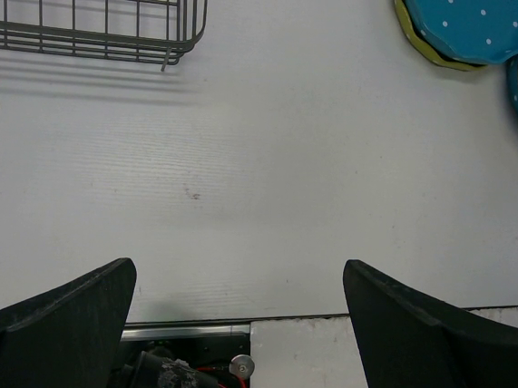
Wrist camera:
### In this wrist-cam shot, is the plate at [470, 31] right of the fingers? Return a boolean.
True

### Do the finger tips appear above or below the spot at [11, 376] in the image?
The finger tips appear above the spot at [11, 376] in the image.

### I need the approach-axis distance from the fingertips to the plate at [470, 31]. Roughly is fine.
Looks like 36 cm.

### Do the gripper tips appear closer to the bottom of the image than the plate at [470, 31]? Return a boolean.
True.

